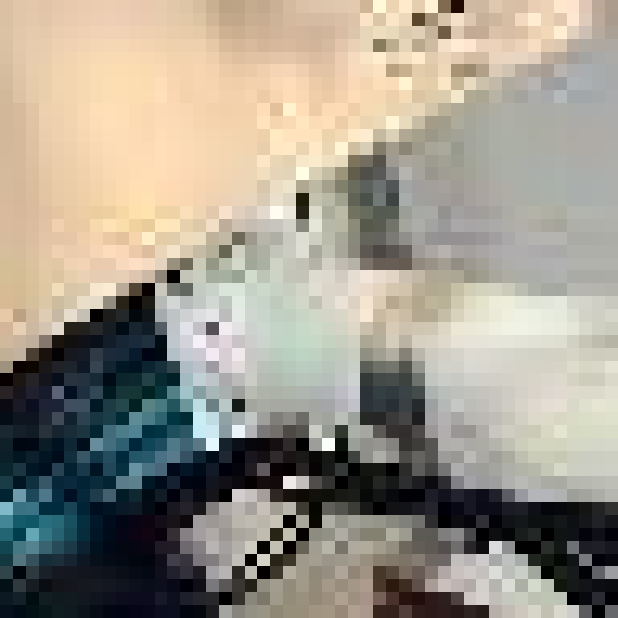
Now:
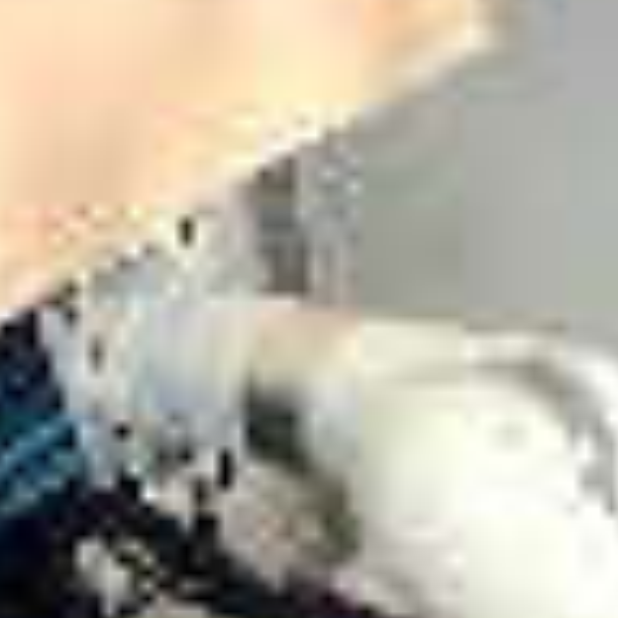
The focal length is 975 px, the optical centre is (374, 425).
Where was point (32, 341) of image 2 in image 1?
[145, 314]
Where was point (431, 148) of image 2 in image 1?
[529, 132]
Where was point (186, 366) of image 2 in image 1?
[303, 341]
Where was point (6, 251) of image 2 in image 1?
[106, 238]
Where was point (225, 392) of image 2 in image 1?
[341, 367]
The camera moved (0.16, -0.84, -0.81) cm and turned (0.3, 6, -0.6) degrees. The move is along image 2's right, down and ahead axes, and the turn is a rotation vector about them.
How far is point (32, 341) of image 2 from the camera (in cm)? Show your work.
Same point in image 1: (145, 314)
Lens distortion: too large to triangulate
Depth by eye: about 52.8 cm
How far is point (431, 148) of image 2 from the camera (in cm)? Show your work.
Same point in image 1: (529, 132)
Lens distortion: too large to triangulate
Depth by eye: about 139.1 cm
